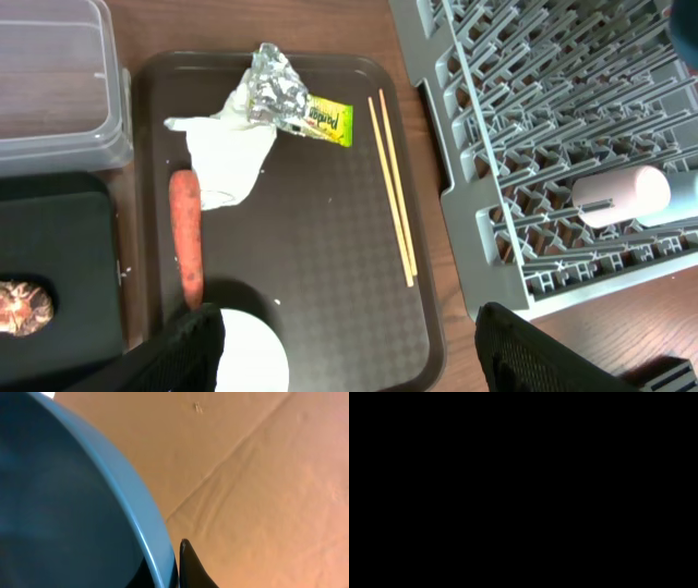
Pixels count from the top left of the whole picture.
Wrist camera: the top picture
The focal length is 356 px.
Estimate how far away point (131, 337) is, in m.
0.321
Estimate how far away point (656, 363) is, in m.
0.500
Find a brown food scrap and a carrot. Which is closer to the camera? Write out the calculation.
Brown food scrap: pixel (19, 308), depth ≈ 29.0 cm
Carrot: pixel (188, 233), depth ≈ 33.7 cm
Compare the depths: 29.0 < 33.7
Closer to the camera: brown food scrap
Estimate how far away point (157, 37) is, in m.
0.399
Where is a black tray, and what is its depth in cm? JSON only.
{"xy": [60, 250], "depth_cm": 32.1}
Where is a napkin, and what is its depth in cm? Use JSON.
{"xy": [230, 158], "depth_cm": 37.6}
